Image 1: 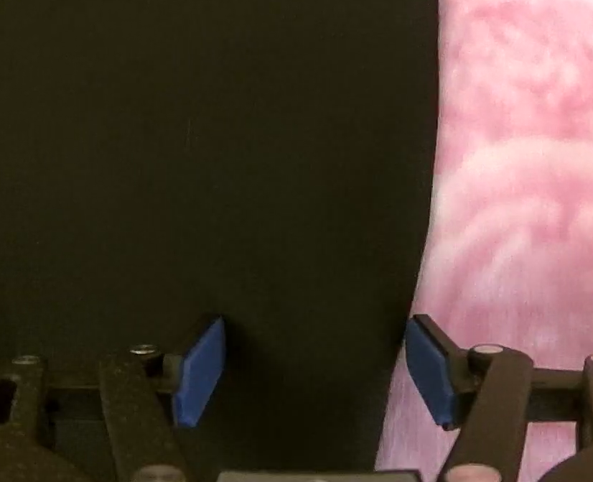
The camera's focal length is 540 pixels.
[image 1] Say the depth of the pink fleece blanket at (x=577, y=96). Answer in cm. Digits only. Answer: 18.1
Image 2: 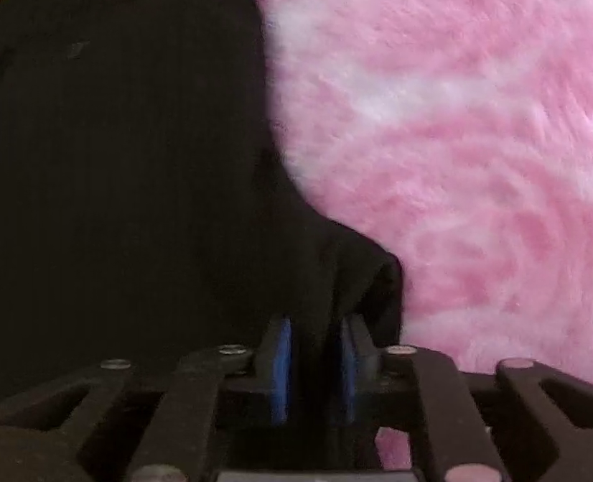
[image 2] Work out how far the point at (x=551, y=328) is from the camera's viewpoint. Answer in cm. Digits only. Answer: 18.7
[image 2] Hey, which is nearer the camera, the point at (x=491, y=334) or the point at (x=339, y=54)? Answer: point at (x=491, y=334)
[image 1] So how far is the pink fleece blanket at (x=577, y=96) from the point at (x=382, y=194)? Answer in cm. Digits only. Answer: 8.8
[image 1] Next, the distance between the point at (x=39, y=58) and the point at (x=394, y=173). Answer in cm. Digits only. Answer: 14.8
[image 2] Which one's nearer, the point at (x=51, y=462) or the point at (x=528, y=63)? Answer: point at (x=51, y=462)
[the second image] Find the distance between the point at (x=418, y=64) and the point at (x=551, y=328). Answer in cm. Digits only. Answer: 15.5
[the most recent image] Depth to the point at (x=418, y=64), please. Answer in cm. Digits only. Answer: 26.9
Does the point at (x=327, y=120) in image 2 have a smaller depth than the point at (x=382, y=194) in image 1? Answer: no
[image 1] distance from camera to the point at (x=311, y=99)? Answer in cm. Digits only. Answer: 18.2
